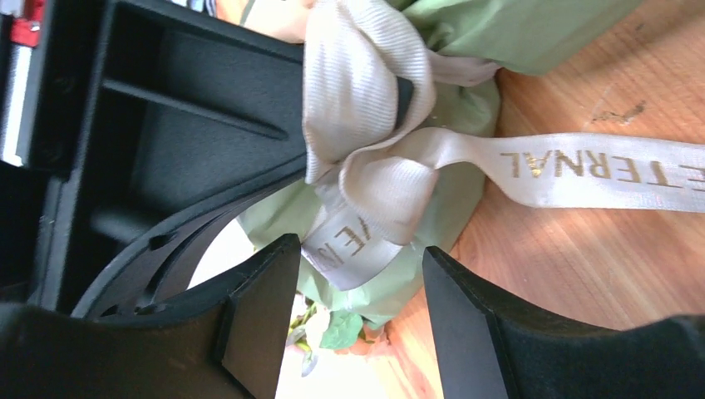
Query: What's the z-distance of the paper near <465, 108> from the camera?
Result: approx. 0.130 metres
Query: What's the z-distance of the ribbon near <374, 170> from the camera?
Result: approx. 0.100 metres
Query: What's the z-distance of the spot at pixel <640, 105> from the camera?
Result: approx. 0.100 metres
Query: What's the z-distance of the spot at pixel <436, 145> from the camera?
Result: approx. 0.107 metres
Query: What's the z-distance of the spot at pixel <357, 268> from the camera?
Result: approx. 0.123 metres
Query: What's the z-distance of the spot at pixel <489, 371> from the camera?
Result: approx. 0.070 metres
